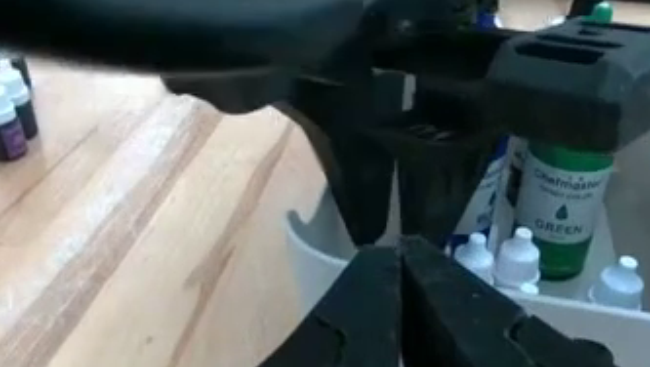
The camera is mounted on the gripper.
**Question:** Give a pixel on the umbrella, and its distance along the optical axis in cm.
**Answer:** I can't see the umbrella here.

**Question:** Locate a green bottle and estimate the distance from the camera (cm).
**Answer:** x=563, y=196, 25 centimetres

